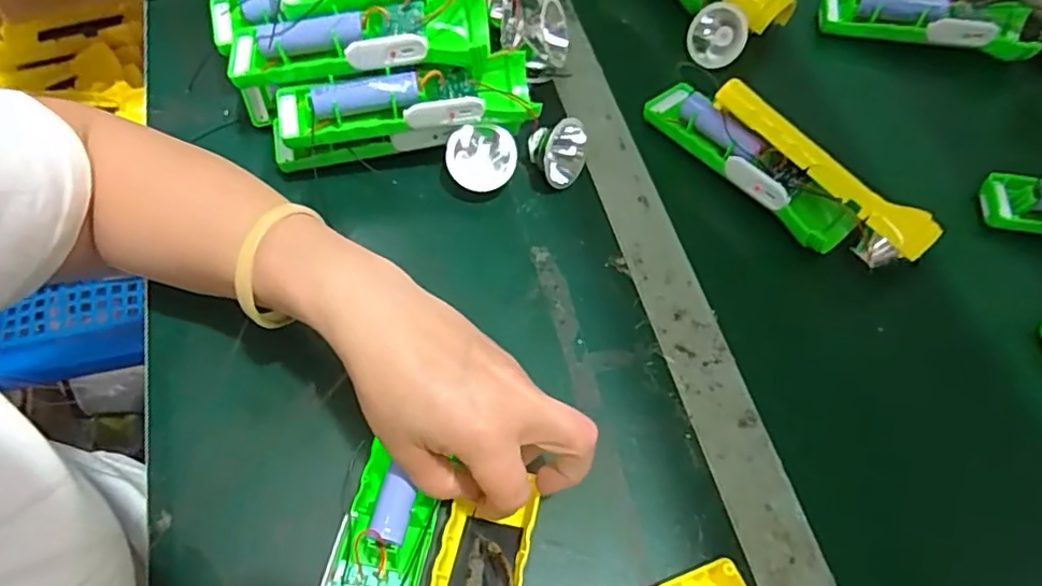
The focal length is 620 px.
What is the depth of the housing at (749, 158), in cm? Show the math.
Opposite edges: (660, 93), (844, 241)
Physical span ≈ 16.3 cm
Span in pixels = √((844 - 660)² + (241 - 93)²) = 236 px
Depth = focal length × physical span / span in pixels = 620 × 16.3 / 236 = 42.8 cm
